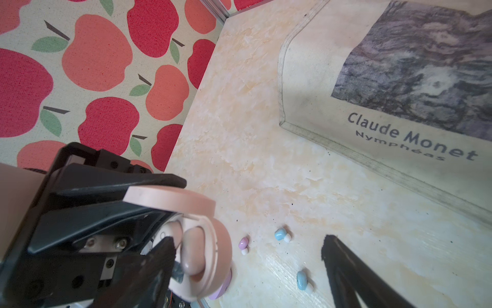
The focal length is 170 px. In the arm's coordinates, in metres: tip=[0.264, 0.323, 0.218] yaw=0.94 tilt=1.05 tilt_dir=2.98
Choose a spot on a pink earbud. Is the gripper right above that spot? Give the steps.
Pink earbud: pixel (192, 251)
Going straight down, the gripper lands at: (338, 238)
Error right in the image: about -0.021 m
Error up in the image: about -0.002 m
Image right, in the arm's axes = (cos(yaw), sin(yaw)) = (cos(0.94), sin(0.94)) = (0.590, 0.808)
Image up, in the arm's axes = (-sin(yaw), cos(yaw)) = (-0.808, 0.590)
Move = error right * image right + error up * image up = -0.021 * (0.590, 0.808) + (-0.002) * (-0.808, 0.590) = (-0.011, -0.018) m
Target = tip + move = (0.264, 0.323) + (-0.011, -0.018) = (0.253, 0.305) m
Distance to move = sqrt((-0.011)^2 + (-0.018)^2) = 0.021 m
Lined up (within 0.02 m)? 0.021 >= 0.02, so no
